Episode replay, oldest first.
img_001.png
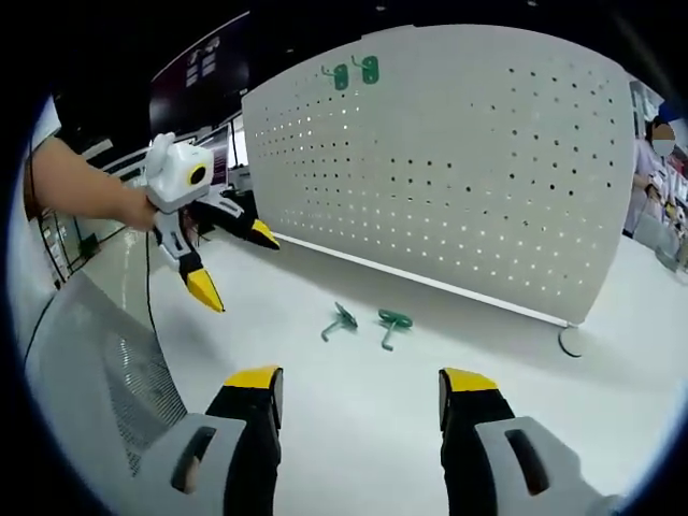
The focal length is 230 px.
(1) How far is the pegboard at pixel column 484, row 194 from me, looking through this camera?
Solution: approximately 23.0 centimeters
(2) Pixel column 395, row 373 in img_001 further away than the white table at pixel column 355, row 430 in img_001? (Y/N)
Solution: Y
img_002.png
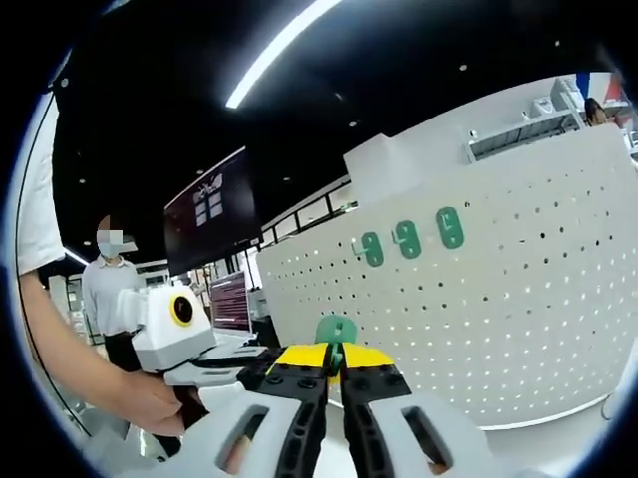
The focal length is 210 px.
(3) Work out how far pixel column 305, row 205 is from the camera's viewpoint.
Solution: approximately 442.6 centimeters
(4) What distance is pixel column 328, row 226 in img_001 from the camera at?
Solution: approximately 41.4 centimeters
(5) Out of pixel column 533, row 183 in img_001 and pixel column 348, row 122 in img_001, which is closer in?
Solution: pixel column 533, row 183 in img_001
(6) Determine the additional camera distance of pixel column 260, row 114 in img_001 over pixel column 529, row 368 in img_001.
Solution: approximately 19.9 centimeters
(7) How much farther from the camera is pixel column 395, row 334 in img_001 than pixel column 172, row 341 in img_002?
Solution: 14.5 centimeters
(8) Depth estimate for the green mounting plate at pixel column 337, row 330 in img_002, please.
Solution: approximately 12.5 centimeters
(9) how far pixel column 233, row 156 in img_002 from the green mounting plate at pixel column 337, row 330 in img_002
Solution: approximately 73.8 centimeters
